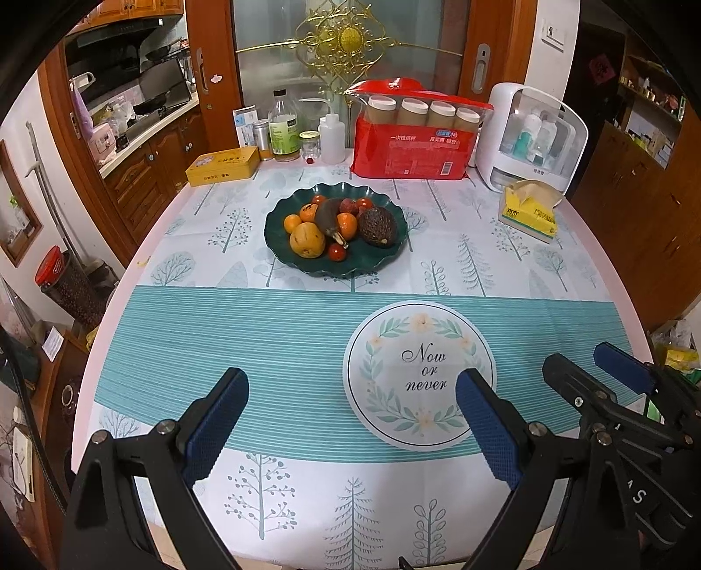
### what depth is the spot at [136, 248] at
41.8 in

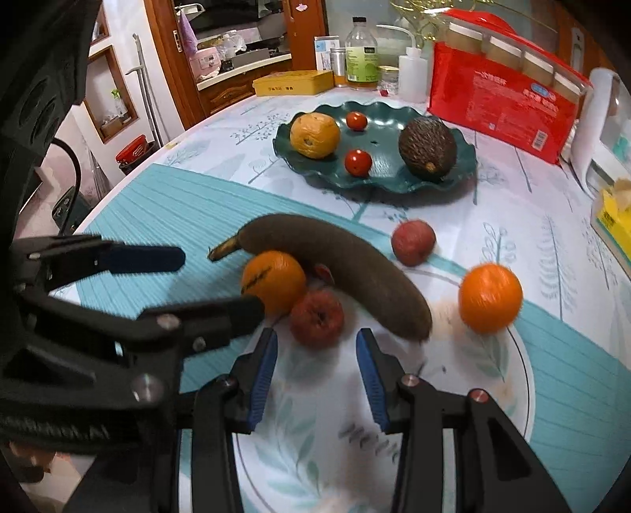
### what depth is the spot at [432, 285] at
6.0 in

